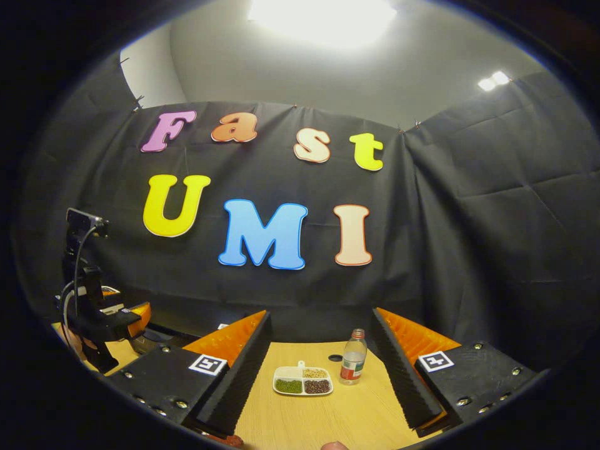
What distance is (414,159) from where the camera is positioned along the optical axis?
944 millimetres

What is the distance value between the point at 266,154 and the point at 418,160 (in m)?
0.80

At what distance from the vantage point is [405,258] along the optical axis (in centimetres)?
79.5

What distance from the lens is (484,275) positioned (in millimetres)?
484

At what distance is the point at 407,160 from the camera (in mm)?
957

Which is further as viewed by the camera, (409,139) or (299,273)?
(409,139)

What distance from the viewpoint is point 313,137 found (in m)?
0.92

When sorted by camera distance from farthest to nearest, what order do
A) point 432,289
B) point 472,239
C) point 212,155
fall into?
1. point 212,155
2. point 432,289
3. point 472,239

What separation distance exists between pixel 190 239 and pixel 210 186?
0.26 meters

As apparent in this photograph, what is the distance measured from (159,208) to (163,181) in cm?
14.3

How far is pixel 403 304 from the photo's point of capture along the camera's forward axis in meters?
0.73

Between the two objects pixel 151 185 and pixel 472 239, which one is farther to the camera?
pixel 151 185

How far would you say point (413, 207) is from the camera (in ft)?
2.82

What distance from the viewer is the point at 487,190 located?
520 millimetres

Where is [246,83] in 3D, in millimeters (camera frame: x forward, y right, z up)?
(1588, -622, 1714)

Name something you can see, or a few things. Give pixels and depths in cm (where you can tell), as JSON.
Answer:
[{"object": "plastic bottle", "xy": [352, 365], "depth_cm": 36.7}, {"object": "divided snack tray", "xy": [302, 381]}, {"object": "wooden table", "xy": [316, 415]}]

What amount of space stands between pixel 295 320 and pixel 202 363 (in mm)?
731

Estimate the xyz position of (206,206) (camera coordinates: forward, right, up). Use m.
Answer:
(0.758, -0.383, 0.086)
